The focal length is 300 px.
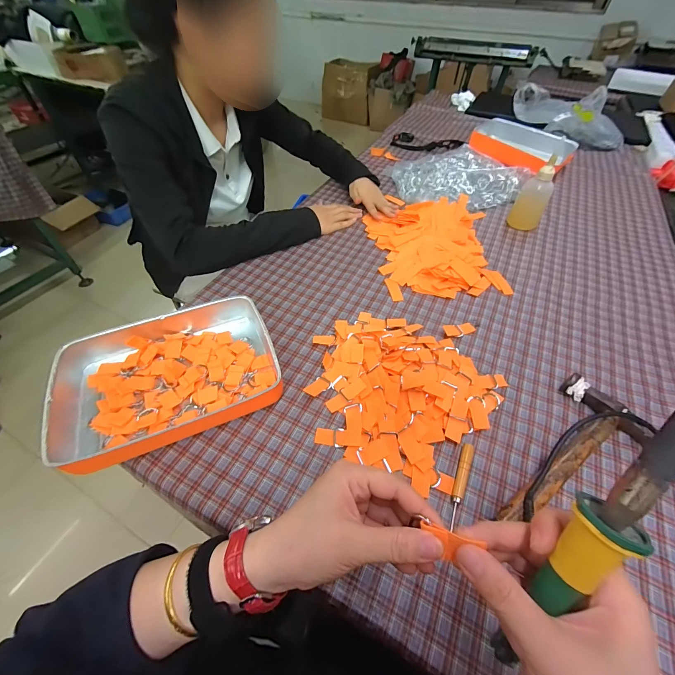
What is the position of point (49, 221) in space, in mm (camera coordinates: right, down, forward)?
(-1546, -624, 1625)

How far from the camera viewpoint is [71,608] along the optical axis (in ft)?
0.766

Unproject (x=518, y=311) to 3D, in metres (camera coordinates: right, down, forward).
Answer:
(0.319, -0.045, 0.534)

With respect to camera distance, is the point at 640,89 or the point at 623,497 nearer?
the point at 623,497

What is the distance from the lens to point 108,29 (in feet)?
4.803

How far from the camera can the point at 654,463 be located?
0.481ft

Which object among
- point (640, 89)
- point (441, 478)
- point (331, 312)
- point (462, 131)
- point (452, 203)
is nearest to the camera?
point (441, 478)

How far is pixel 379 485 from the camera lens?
22.0cm

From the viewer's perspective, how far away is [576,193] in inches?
30.59

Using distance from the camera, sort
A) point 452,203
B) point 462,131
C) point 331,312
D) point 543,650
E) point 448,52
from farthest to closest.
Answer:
point 448,52
point 462,131
point 452,203
point 331,312
point 543,650

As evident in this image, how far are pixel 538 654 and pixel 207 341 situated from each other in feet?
1.507

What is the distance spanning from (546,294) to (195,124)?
28.97 inches

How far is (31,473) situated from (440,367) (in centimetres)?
130.1

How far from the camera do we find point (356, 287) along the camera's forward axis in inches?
22.35

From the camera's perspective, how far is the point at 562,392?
0.432m

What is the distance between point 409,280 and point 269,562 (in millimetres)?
479

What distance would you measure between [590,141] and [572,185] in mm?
318

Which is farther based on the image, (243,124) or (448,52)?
(448,52)

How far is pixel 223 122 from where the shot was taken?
658 mm

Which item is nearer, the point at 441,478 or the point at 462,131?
the point at 441,478

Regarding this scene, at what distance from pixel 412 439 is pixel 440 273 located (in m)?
0.323

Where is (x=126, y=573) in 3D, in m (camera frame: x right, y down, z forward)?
(-0.178, 0.199, 0.256)

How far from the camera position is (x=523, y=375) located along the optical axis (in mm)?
454
